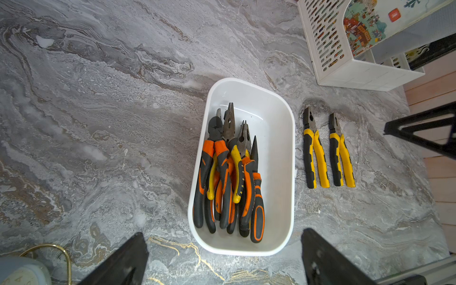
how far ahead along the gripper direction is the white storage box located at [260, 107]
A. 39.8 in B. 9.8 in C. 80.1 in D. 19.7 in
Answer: B. 9.8 in
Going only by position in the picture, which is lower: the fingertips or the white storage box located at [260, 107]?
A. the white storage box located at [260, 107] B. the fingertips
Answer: B. the fingertips
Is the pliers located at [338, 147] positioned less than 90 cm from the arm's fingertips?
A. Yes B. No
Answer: A. Yes
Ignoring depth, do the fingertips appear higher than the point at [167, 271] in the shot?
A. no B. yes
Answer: B. yes
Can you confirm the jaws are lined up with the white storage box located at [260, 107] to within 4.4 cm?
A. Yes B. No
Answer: B. No
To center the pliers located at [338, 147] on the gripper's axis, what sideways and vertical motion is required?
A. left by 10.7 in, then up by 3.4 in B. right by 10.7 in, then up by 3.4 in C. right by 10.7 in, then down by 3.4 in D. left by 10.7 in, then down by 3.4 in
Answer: C. right by 10.7 in, then down by 3.4 in
